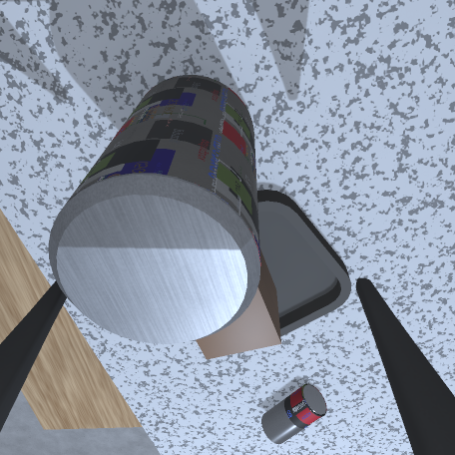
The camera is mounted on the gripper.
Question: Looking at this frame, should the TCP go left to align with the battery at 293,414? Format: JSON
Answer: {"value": false}

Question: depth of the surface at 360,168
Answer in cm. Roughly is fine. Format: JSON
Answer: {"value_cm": 24}

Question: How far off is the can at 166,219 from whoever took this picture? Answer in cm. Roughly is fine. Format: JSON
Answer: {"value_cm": 12}

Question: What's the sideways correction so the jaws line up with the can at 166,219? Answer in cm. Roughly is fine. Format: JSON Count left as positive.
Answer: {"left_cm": 1}

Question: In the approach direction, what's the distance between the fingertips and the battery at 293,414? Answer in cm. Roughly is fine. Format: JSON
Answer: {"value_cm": 8}

